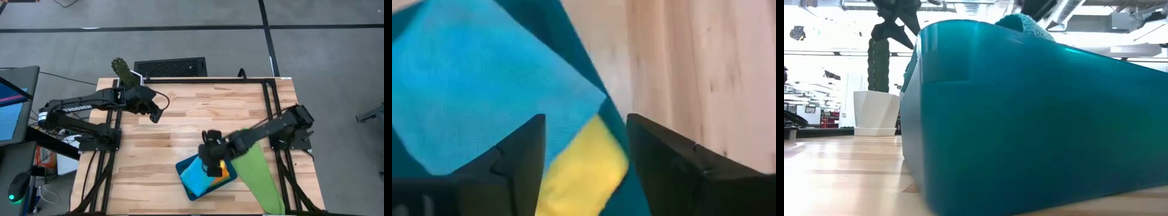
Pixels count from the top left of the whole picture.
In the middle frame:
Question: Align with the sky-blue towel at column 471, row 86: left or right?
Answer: left

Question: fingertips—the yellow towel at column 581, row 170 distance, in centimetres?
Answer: 10.7 cm

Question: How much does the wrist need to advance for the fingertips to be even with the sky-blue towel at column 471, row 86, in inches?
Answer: 3.5 in

